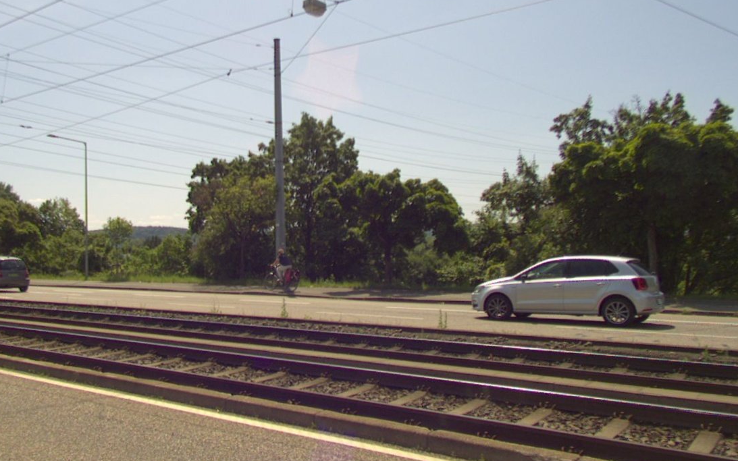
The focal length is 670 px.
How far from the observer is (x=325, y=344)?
38.3 feet

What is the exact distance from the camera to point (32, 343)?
1126 centimetres

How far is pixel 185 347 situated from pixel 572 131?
19231 mm

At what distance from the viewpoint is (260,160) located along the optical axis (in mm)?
36267

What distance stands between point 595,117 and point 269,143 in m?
18.4

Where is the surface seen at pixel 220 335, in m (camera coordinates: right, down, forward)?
(-2.59, 1.78, 11.47)

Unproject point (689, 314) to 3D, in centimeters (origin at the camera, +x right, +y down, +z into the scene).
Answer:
(601, 158, 1412)

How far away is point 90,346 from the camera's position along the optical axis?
35.7ft

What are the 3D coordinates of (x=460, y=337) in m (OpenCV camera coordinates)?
(1.47, 1.73, 11.55)

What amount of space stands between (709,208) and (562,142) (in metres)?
5.65

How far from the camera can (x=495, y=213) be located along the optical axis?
32.9 metres

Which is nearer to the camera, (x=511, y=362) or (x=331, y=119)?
(x=511, y=362)

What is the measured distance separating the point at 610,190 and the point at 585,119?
132 inches

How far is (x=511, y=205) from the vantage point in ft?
91.1

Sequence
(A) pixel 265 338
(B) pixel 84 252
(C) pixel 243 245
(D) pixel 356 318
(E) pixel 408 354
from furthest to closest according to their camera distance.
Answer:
(B) pixel 84 252, (C) pixel 243 245, (D) pixel 356 318, (A) pixel 265 338, (E) pixel 408 354

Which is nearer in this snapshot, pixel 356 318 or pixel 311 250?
pixel 356 318

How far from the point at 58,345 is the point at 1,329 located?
2.38 metres

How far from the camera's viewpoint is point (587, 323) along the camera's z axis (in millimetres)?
15171

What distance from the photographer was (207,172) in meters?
38.9

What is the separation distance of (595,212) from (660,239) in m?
2.12

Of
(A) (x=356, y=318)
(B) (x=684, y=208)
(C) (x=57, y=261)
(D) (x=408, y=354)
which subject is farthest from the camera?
(C) (x=57, y=261)

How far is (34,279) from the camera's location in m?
26.9

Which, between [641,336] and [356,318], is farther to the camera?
[356,318]
